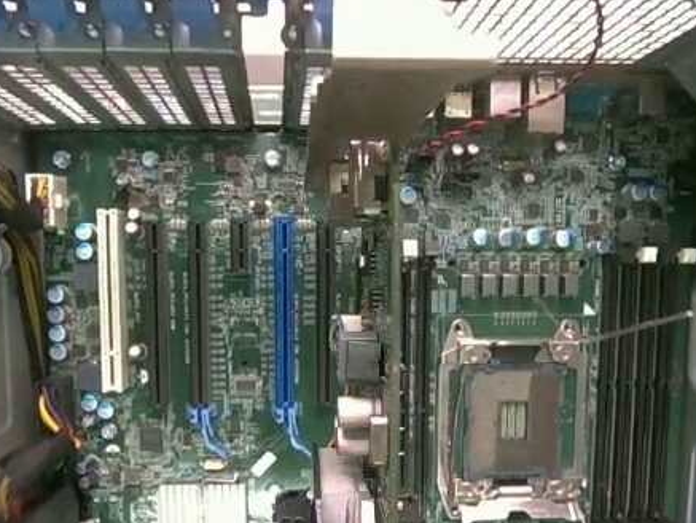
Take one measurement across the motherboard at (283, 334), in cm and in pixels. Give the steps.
Real size: about 31.1 cm
Endpoints: (50, 330), (679, 342)
Size in pixels = sqrt((679 - 50)^2 + (342 - 330)^2) = 629 px
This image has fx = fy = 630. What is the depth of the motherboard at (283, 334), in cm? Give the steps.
Depth = focal length * real size / size in pixels = 630 * 31.1 / 629 = 31.1 cm
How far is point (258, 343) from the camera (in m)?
0.308
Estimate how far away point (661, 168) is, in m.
0.310
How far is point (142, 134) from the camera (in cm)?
29.8
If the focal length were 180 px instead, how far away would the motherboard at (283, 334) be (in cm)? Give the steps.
Depth = focal length * real size / size in pixels = 180 * 31.1 / 629 = 8.9 cm
